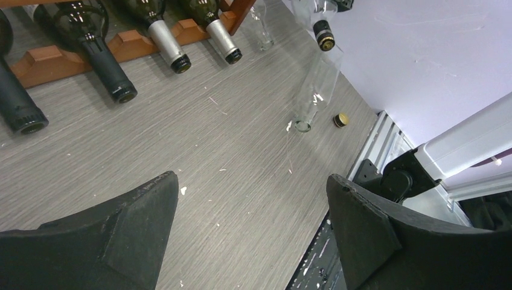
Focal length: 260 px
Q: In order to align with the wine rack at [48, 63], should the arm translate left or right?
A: left
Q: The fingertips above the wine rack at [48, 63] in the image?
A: no
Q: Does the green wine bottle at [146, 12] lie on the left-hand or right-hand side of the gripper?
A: left
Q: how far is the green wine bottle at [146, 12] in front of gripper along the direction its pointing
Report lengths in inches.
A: 11.0 in
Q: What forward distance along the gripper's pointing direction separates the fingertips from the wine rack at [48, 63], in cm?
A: 16.2 cm
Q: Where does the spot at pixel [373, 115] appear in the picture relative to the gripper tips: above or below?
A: above
